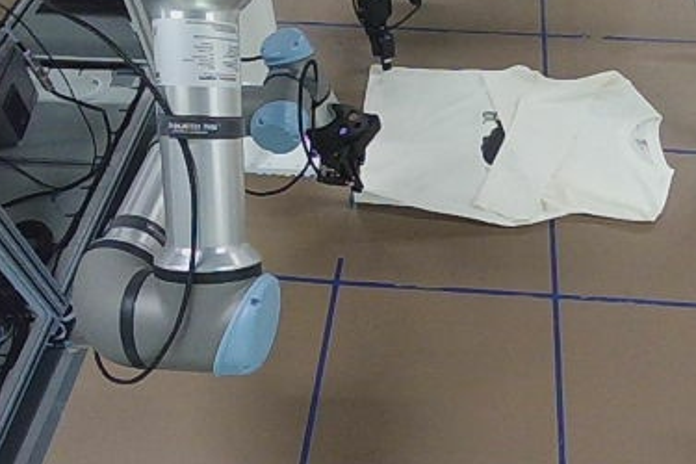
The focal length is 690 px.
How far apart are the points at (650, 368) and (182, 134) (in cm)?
82.4
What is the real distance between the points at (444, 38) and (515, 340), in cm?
89.0
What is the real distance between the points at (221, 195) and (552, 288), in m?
0.70
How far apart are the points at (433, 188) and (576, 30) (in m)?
0.66
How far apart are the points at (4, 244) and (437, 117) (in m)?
1.22
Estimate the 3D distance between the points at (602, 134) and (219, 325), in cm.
103.0
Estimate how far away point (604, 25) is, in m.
1.72
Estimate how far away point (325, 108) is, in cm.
111.7
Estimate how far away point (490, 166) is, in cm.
141.2
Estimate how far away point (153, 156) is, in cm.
91.8
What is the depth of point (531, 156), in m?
1.43
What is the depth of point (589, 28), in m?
1.71
